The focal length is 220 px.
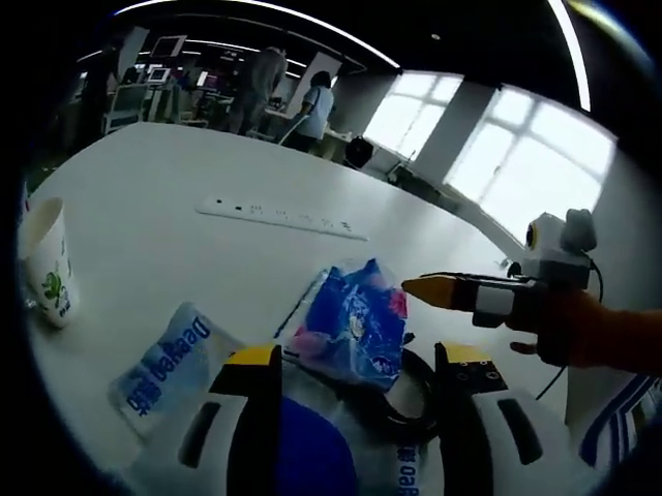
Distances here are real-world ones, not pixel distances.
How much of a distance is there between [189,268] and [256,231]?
0.362ft

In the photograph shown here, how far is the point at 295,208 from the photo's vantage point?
37.3cm

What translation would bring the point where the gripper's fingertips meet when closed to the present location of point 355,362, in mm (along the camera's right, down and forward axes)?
(5, 25, 15)

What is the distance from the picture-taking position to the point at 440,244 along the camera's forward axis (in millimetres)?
624

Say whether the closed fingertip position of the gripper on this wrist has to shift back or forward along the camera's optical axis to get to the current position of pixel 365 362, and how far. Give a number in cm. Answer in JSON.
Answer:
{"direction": "forward", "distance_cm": 1.9}

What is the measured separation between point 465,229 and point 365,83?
500.9 cm

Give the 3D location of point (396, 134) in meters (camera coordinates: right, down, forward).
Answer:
(0.775, -2.096, 3.382)

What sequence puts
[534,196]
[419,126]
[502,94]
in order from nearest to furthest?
[534,196] < [502,94] < [419,126]

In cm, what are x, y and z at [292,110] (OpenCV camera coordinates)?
(-143.0, -342.4, 423.4)

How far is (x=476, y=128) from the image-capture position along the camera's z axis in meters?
2.128

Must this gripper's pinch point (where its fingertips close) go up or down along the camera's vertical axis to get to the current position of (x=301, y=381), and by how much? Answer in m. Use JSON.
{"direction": "down", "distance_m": 0.040}

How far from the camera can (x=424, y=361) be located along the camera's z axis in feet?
0.720

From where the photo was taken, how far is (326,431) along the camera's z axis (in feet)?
0.359

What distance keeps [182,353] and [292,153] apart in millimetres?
762

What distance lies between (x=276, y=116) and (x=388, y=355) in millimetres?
3133

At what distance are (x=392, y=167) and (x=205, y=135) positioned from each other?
2256 mm

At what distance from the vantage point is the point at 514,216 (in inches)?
71.62

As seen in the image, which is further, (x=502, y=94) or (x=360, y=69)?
(x=360, y=69)

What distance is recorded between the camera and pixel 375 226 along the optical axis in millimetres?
478

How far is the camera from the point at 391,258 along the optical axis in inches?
15.31

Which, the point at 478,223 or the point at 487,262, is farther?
the point at 478,223

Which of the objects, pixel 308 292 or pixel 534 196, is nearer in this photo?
pixel 308 292

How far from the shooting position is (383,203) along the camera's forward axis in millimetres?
681

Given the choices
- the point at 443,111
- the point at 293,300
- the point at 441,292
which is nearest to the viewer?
the point at 441,292

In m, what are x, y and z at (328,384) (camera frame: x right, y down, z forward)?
(-0.018, 0.097, 0.142)

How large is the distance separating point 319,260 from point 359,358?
163 mm

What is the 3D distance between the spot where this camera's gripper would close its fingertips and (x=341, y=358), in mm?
26
